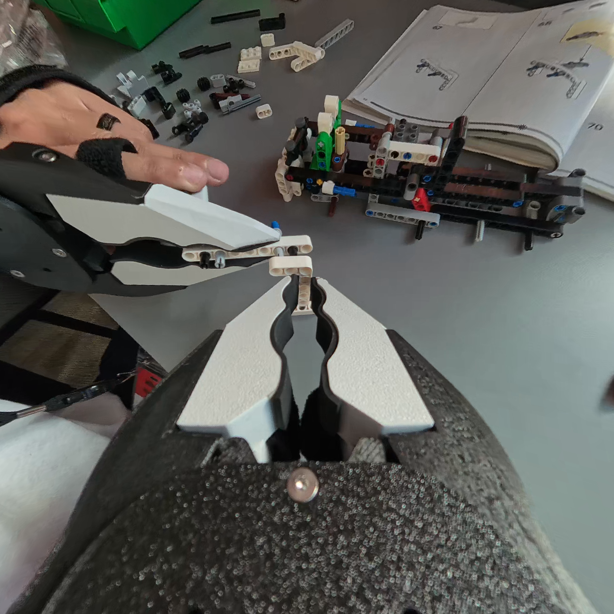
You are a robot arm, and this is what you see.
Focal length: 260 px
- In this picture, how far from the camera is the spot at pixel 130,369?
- 0.349 m
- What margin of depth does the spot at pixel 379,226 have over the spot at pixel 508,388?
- 0.049 m
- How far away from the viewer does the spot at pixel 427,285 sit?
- 0.184 m
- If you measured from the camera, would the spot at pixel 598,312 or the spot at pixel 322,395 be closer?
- the spot at pixel 322,395
